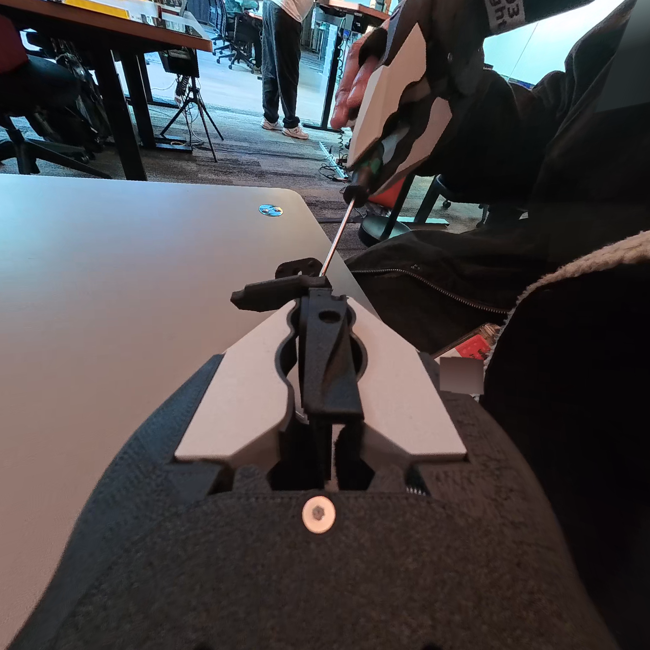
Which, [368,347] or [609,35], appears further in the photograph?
[609,35]

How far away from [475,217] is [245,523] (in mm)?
2939

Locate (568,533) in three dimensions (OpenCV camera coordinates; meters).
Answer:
(0.182, 0.156, 0.204)

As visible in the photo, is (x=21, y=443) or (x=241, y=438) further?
(x=21, y=443)

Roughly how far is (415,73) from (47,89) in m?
1.810

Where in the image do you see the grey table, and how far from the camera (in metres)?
(105, 281), 0.253 metres

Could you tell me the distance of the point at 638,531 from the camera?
7.71 inches

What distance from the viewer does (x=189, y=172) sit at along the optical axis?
1.917 m

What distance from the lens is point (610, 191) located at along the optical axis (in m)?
0.238

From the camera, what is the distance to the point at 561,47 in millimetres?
2618

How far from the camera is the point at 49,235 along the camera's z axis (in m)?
0.276

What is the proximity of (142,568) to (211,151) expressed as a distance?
2.791 meters

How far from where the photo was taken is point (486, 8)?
20.2 cm

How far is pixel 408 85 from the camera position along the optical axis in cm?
19.4

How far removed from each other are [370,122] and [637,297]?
0.724 feet

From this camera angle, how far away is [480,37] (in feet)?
0.700

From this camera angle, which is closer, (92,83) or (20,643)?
(20,643)

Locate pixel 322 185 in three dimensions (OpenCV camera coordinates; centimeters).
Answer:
(-2.4, -116.0, 226.5)
